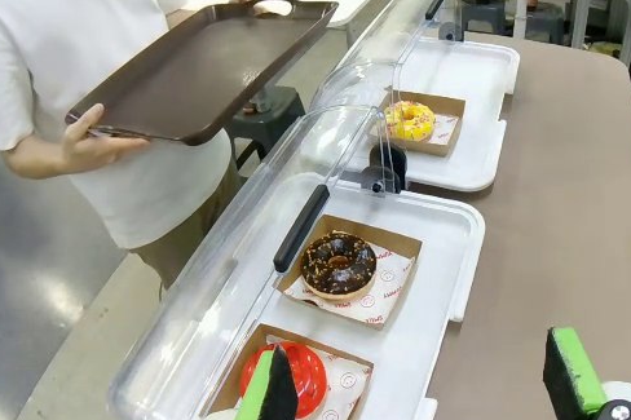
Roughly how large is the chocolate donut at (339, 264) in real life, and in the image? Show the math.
Actual size ~ 8.9 cm
Edge pixels: (301, 266), (375, 266)
Apparent size = 375 - 301 = 74 px
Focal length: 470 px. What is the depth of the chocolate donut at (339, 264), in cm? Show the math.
Distance = focal length * actual size / apparent size = 470 * 8.9 / 74 = 56.5 cm
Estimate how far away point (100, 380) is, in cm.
139.6
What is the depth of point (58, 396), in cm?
134.5
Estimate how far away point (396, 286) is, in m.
0.563
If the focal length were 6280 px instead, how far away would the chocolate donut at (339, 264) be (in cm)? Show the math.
Distance = focal length * actual size / apparent size = 6280 * 8.9 / 74 = 755.3 cm
